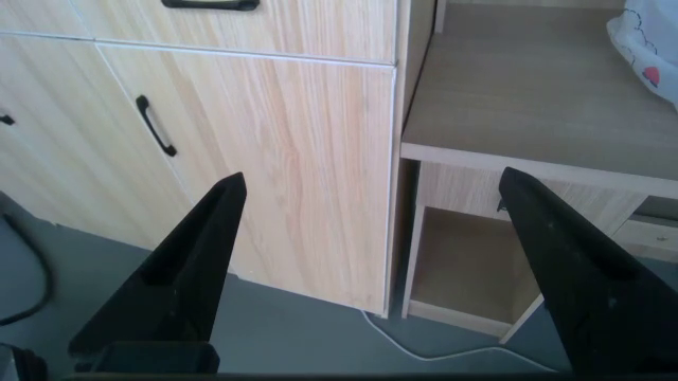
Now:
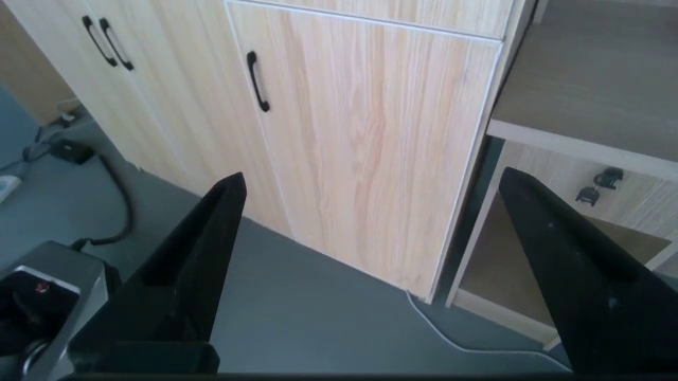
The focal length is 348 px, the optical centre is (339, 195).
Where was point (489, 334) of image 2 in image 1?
[448, 339]
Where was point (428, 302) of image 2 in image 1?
[384, 317]
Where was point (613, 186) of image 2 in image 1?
hidden
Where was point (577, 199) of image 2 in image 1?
[499, 208]
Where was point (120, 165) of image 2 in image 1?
[31, 223]
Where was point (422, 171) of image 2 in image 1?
[347, 198]
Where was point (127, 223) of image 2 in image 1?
[46, 290]
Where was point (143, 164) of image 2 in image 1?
[56, 220]
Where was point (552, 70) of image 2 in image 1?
[457, 81]
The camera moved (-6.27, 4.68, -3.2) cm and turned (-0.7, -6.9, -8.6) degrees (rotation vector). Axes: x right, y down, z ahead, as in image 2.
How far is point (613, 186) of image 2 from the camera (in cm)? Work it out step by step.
Match in image 1: hidden, so can't triangulate
Estimated depth ≈ 46.8 cm
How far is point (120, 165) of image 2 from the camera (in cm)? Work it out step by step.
Match in image 1: (31, 223)
Lens distortion: small
Without the rotation = (31, 223) rotated by (0.7, 6.9, 8.6) degrees = (98, 177)
Parallax in x = 98 − 120 = -22 px
Pixels from centre = 98 − 339 = -241 px
Depth = (focal length × move right − pixels from centre × move ahead) / parallax = (348 × (-6.27) − (-241) × (-3.2)) / (-22) = (-2181.96 − 771.2) / (-22) = -2953.16 / (-22) = 134.2 cm
